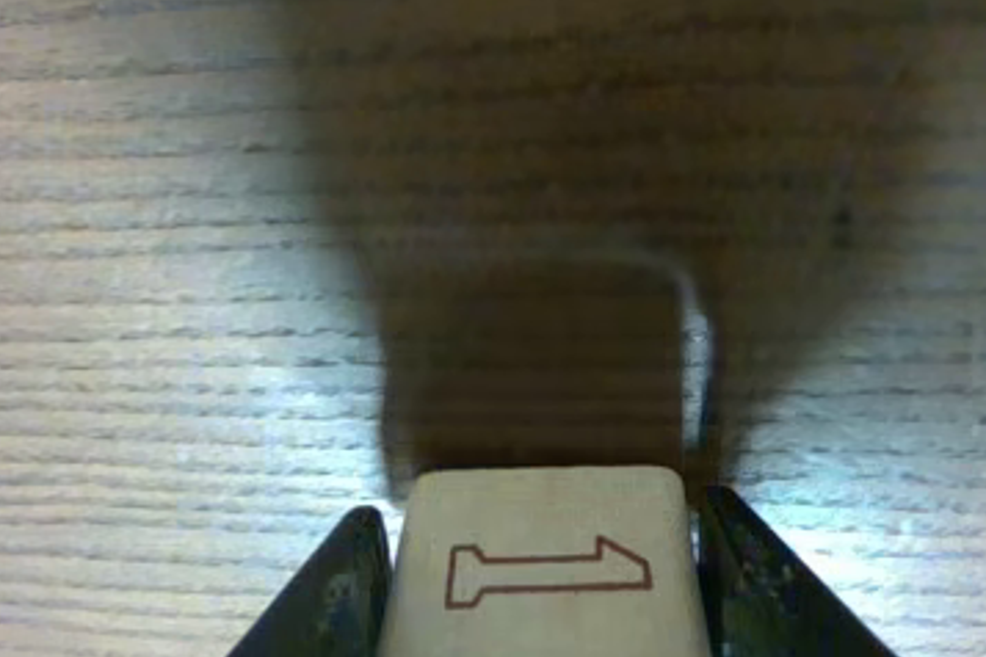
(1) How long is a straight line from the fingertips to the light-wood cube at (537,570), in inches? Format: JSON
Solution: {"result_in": 0.5}
